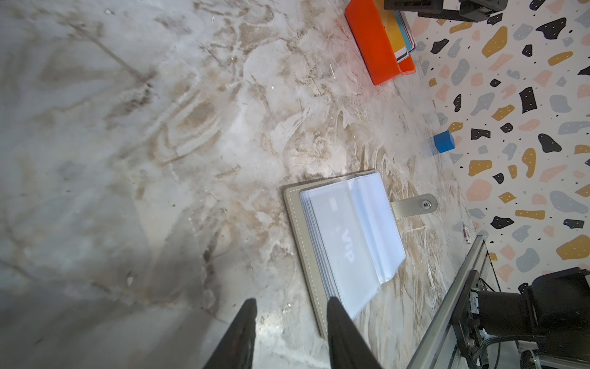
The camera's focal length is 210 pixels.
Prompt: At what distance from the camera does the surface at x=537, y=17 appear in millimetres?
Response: about 482 mm

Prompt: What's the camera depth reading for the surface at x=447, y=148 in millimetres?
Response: about 473 mm

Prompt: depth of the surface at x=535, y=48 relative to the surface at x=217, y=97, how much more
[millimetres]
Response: about 351 mm

